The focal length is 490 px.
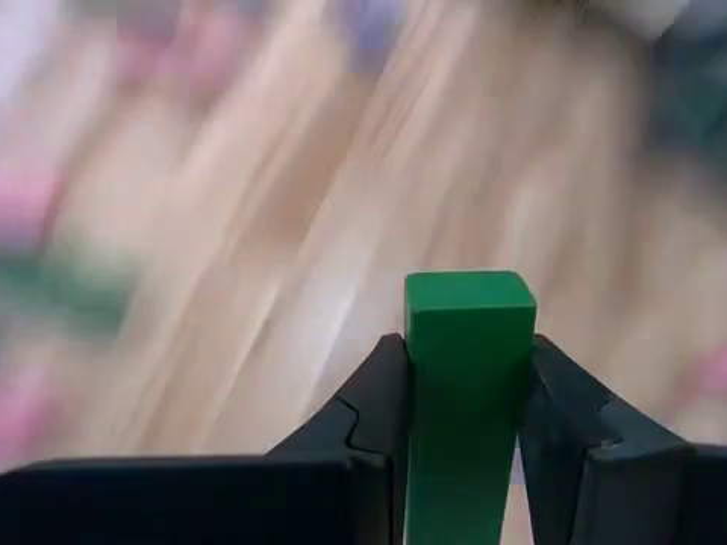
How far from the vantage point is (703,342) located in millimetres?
380

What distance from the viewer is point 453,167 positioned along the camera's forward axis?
0.39 metres

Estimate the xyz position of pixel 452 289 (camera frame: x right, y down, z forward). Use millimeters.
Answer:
(17, 3, 94)

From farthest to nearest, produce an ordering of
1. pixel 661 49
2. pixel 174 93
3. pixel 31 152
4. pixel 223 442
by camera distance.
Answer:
1. pixel 661 49
2. pixel 174 93
3. pixel 31 152
4. pixel 223 442

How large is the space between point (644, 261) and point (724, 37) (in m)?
0.25

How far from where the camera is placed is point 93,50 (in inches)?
13.69

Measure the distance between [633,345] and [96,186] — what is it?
0.39m

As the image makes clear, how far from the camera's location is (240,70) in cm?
37.2

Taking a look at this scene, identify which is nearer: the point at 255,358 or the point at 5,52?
the point at 255,358

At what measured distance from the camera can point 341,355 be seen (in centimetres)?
30.6

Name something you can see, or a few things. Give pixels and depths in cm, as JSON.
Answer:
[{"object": "green block", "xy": [470, 377], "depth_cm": 9.2}]

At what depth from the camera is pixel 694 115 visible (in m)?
0.48

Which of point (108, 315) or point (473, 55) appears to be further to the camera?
point (473, 55)

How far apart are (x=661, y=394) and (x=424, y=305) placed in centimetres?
34.9

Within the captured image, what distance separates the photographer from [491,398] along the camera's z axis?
0.09 meters

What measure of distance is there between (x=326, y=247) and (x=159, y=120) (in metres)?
0.14

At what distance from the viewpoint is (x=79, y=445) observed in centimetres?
25.8

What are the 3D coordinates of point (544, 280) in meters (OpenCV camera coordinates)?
(0.139, 0.006, 0.365)
